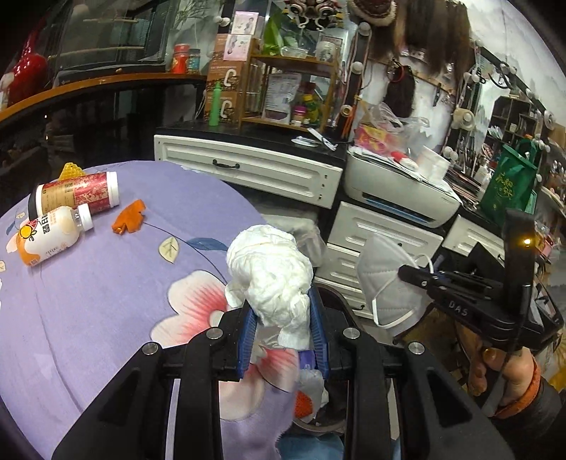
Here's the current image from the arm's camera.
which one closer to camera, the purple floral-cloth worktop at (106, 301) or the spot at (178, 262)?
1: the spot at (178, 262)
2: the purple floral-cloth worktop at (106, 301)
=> 2
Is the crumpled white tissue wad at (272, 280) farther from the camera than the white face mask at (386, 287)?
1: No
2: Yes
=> 1
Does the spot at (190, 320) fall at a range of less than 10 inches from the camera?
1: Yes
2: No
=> 1
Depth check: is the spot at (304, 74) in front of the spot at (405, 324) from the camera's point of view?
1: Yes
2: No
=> 2
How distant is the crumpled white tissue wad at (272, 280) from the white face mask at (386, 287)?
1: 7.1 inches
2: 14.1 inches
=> 1
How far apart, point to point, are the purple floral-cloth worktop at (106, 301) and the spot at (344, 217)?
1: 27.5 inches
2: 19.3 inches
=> 1
